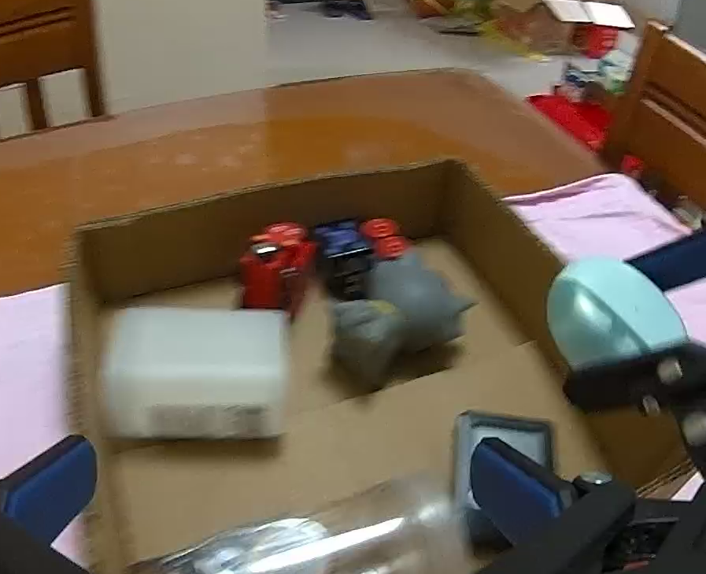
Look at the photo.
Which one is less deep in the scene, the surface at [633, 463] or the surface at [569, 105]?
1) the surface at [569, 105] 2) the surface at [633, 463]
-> 2)
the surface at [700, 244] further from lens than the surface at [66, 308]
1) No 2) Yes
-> 1)
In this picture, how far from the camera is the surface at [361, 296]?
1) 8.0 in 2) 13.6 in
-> 2)
